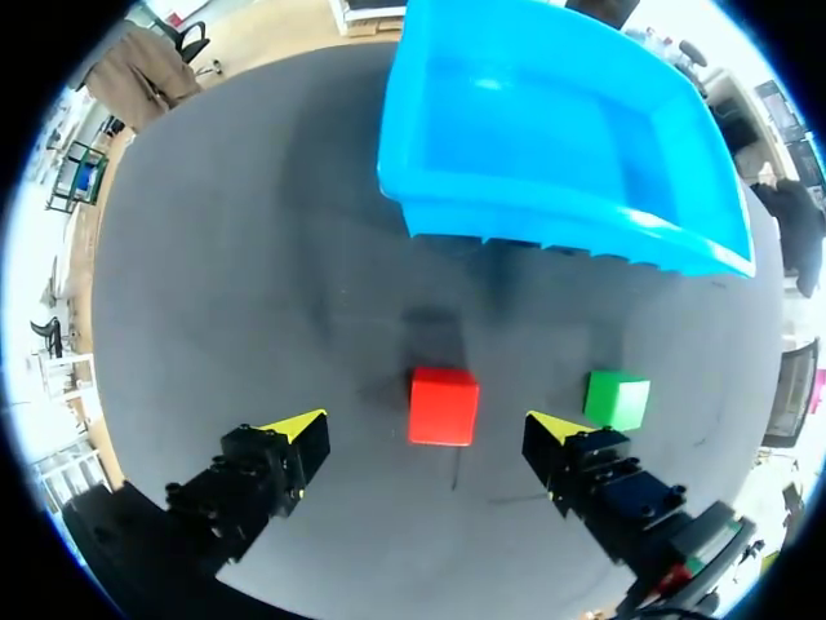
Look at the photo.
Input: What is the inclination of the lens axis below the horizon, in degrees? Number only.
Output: 88
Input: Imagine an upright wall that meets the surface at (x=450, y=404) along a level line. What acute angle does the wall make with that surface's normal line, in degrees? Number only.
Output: 1
